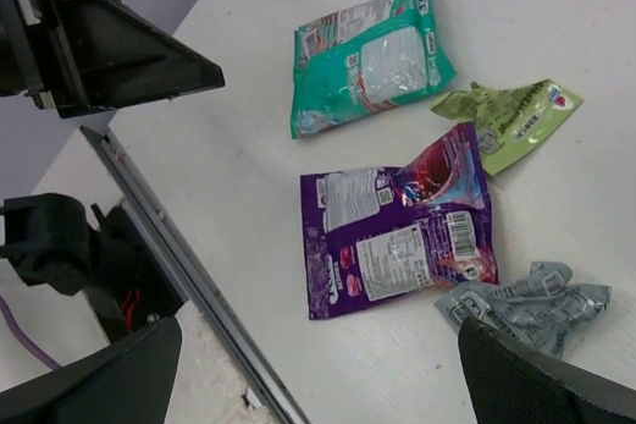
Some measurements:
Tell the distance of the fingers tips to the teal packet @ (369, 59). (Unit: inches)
13.9 inches
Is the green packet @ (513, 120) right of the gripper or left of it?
right
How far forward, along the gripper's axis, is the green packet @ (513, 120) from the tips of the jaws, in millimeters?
244 millimeters
